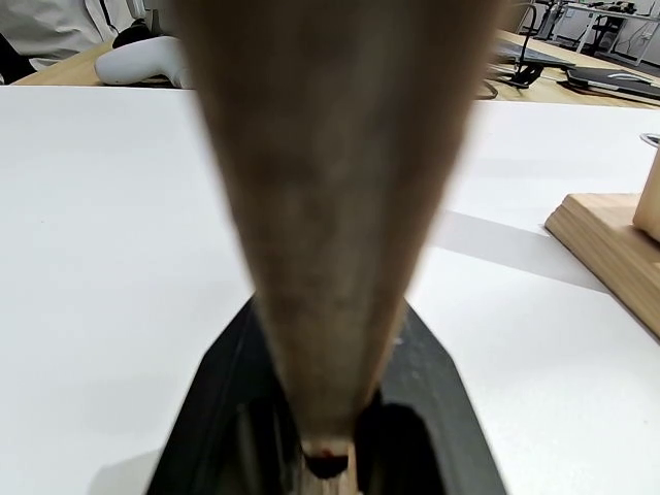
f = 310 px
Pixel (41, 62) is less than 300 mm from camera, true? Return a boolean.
False
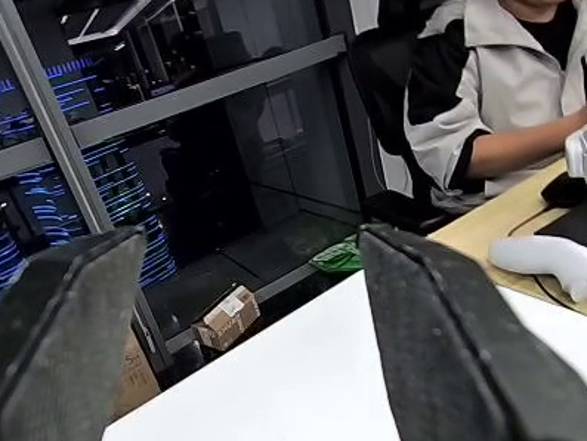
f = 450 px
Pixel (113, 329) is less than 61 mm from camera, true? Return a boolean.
False
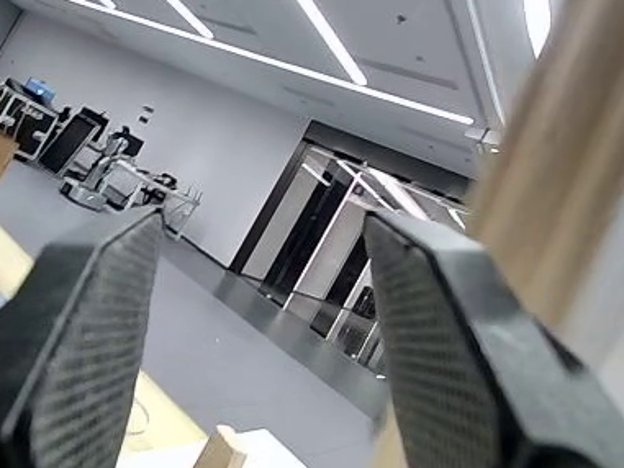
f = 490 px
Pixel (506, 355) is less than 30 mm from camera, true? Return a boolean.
False
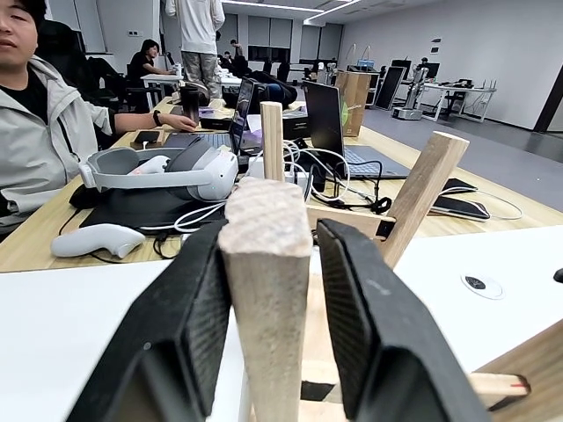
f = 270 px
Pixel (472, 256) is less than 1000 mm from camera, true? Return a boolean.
True
